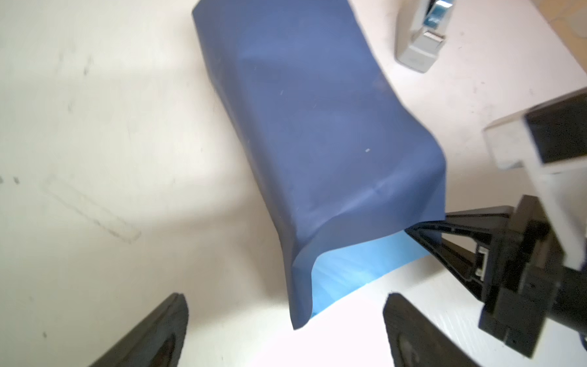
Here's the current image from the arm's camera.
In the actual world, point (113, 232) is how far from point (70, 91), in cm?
14.2
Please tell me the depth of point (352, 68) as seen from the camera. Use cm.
18.3
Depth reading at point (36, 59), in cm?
20.7
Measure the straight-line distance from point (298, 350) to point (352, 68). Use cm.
22.9
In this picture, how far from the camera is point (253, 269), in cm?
19.9
